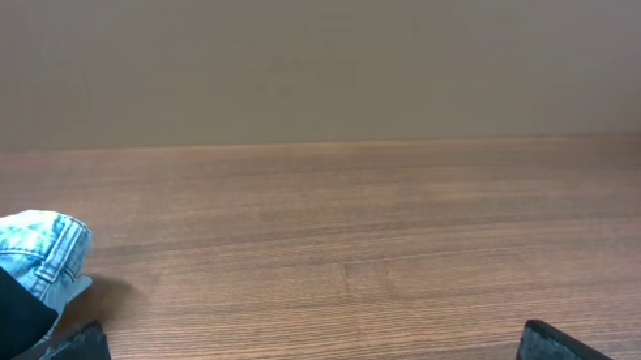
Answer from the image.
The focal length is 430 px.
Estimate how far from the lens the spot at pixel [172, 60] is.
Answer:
546 millimetres
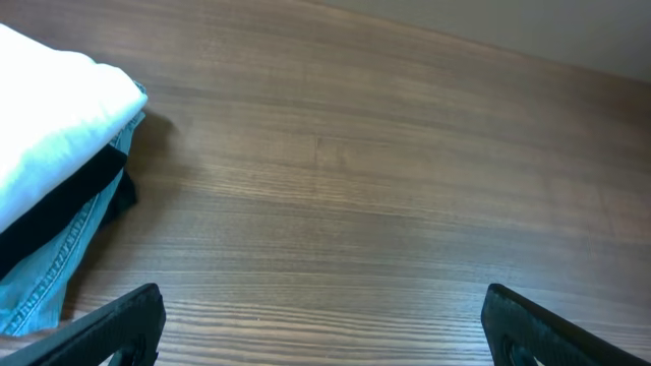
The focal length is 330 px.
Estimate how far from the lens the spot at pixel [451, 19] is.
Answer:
597 millimetres
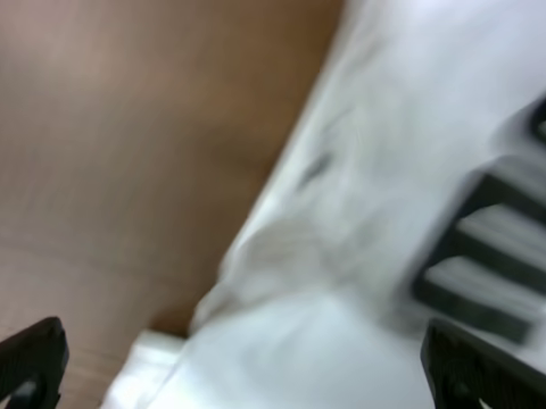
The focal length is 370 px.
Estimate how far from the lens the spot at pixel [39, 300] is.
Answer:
171 millimetres
